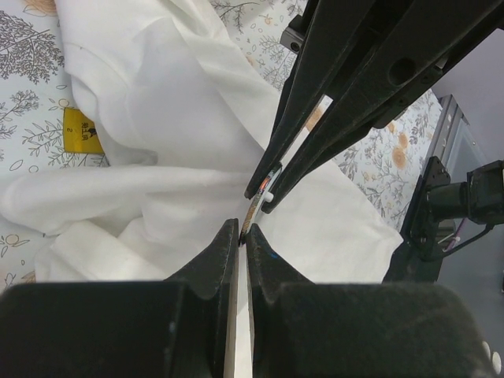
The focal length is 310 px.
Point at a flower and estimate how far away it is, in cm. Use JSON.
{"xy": [398, 153], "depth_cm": 53.6}
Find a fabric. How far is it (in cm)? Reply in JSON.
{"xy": [181, 109], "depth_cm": 22.8}
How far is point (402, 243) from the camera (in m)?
0.500
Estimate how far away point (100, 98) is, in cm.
24.9
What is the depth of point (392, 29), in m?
0.107
